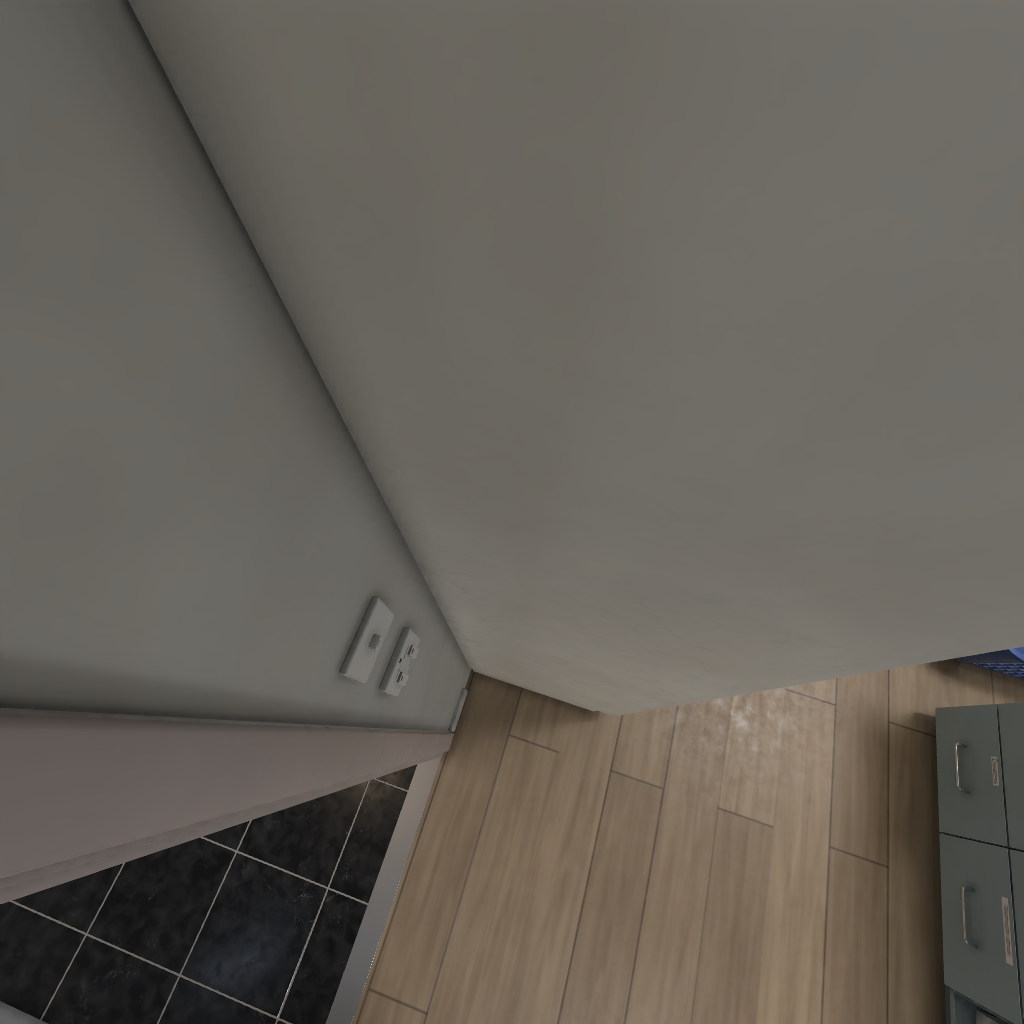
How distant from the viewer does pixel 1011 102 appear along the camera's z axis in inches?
4.62

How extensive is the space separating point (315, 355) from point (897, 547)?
1.203 feet

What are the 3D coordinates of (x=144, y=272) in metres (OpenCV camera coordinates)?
(-0.141, -0.092, 0.191)

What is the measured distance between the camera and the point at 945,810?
1.540m

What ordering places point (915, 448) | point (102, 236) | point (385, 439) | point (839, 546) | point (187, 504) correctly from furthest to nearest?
1. point (385, 439)
2. point (839, 546)
3. point (187, 504)
4. point (915, 448)
5. point (102, 236)

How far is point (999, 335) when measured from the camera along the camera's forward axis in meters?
0.166

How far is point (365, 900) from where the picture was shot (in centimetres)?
151.6

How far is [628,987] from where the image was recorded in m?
1.441

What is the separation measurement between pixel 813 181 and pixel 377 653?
0.577 meters

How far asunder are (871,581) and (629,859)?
1.623 m

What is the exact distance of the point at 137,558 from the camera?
0.226 meters

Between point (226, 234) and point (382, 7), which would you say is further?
point (226, 234)

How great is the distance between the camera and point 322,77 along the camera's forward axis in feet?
0.525

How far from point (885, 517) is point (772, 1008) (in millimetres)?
1912

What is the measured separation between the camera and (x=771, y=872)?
1.559 meters

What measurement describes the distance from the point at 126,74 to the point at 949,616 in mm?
519

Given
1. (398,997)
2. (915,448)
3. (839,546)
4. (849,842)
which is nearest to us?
(915,448)

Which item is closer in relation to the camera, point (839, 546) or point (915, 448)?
point (915, 448)

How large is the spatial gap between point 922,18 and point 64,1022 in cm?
241.7

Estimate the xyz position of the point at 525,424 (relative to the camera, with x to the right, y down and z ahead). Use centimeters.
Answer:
(0.8, -5.3, 29.9)

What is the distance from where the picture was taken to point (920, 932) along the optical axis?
59.15 inches

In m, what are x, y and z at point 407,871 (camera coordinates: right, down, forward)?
(-0.326, 1.121, 1.548)

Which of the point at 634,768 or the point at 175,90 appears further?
the point at 634,768
